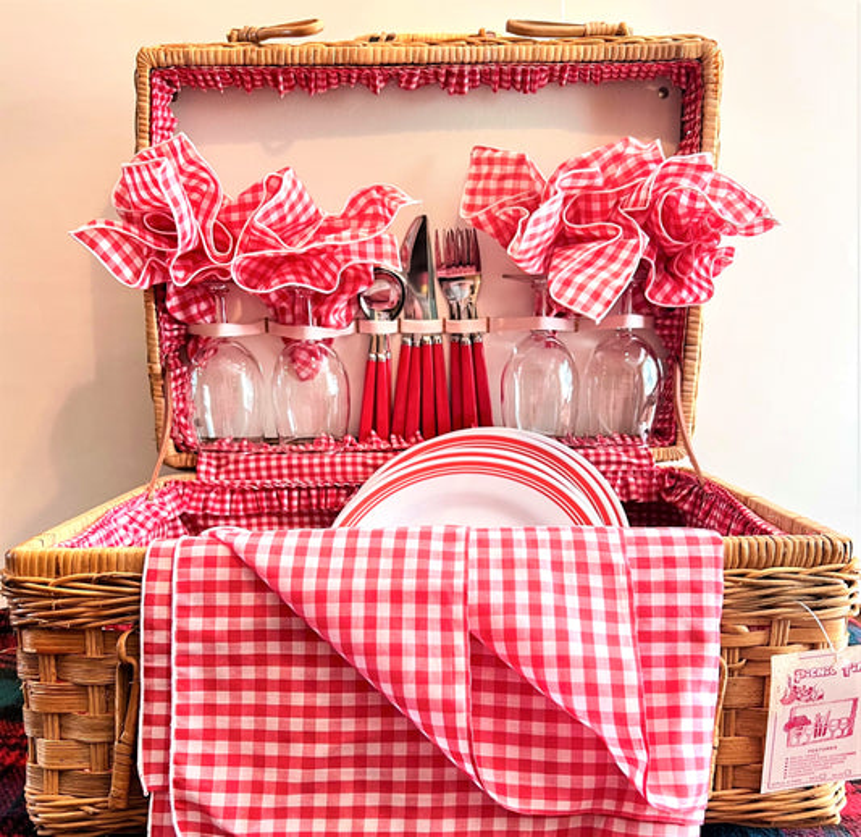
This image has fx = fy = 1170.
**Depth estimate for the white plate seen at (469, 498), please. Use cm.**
87.8

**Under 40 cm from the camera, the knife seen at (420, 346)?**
No

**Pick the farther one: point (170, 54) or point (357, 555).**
point (170, 54)

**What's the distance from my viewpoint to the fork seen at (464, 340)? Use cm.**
95.8

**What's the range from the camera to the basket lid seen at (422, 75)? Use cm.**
92.6

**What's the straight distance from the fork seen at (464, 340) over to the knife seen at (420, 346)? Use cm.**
3.6

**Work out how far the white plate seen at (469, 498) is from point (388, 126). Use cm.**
31.1

